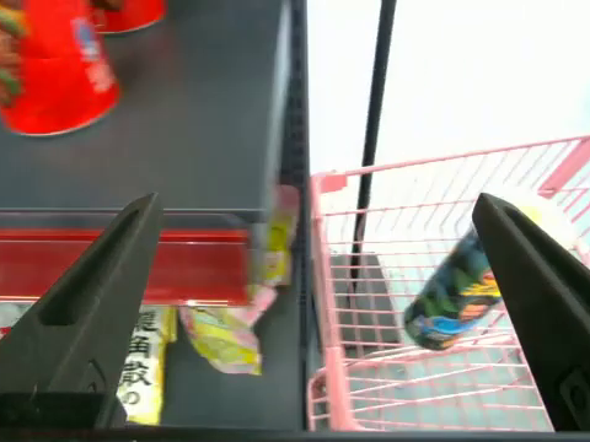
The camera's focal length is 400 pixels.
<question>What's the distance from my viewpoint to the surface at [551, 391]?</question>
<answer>Around 85 millimetres.</answer>
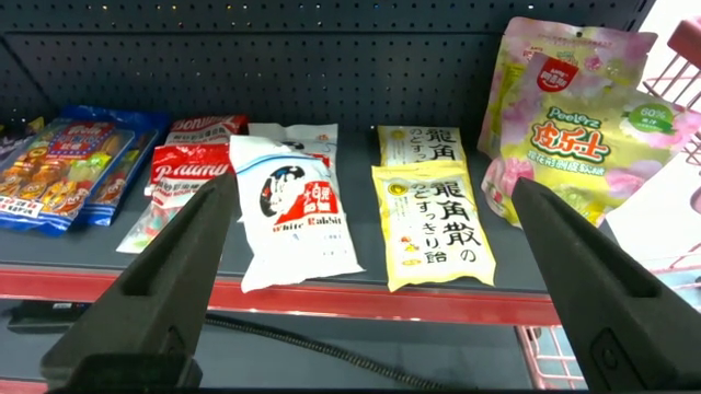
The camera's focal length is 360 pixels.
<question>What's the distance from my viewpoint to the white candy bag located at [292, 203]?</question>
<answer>Around 368 millimetres.</answer>
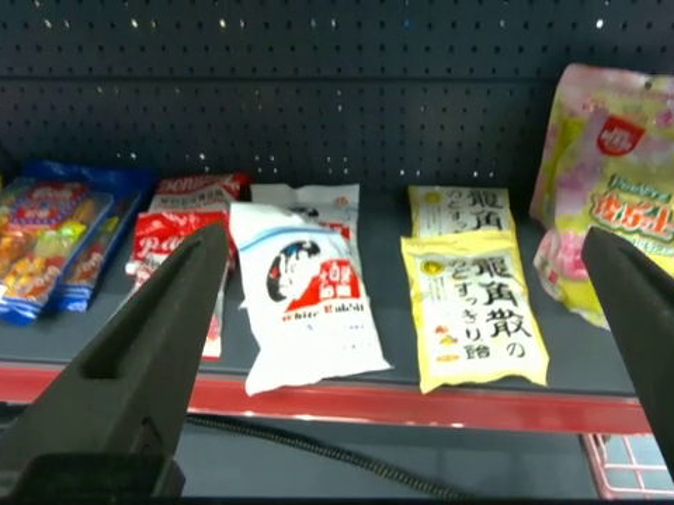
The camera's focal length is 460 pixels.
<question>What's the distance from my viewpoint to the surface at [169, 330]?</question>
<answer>Around 93 millimetres.</answer>
